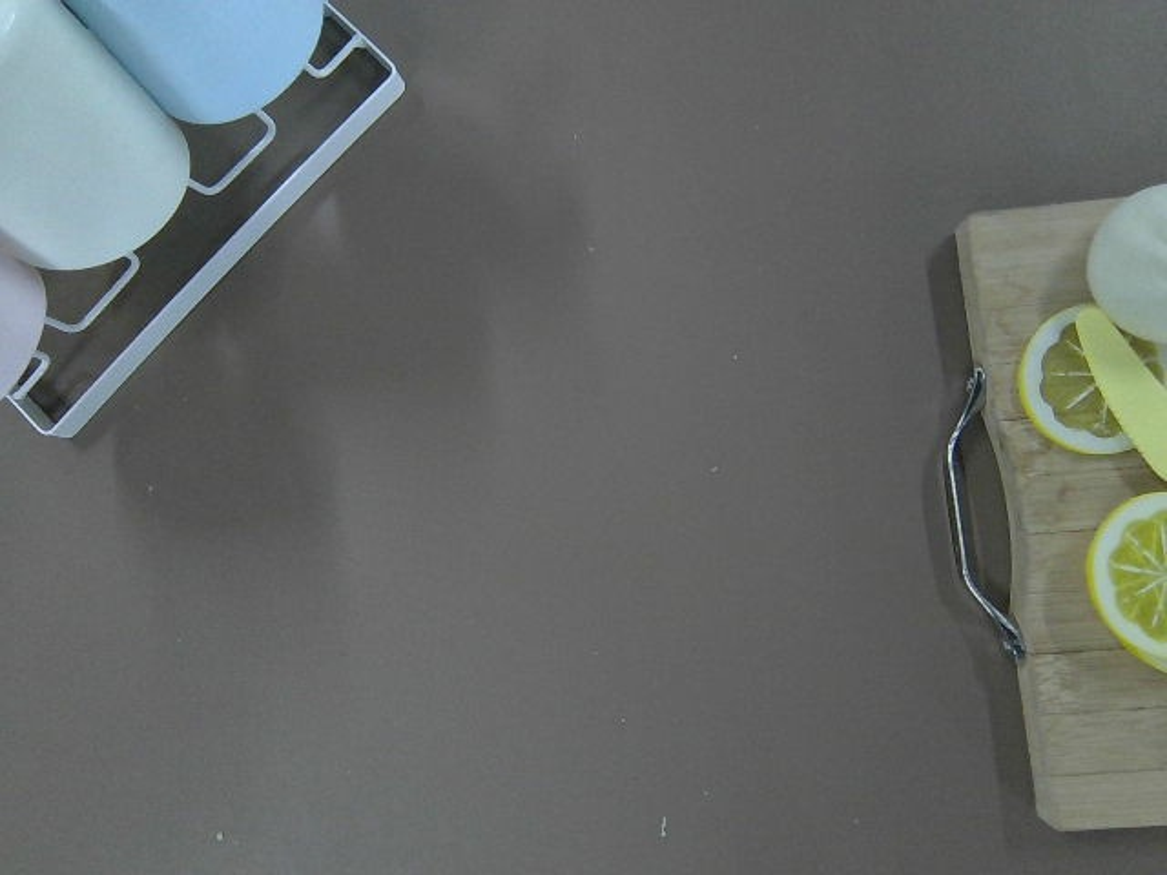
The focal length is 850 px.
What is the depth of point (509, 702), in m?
0.35
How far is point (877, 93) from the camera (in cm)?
36.6
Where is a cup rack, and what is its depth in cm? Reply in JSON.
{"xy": [274, 154], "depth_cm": 39.0}
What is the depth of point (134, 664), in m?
0.37
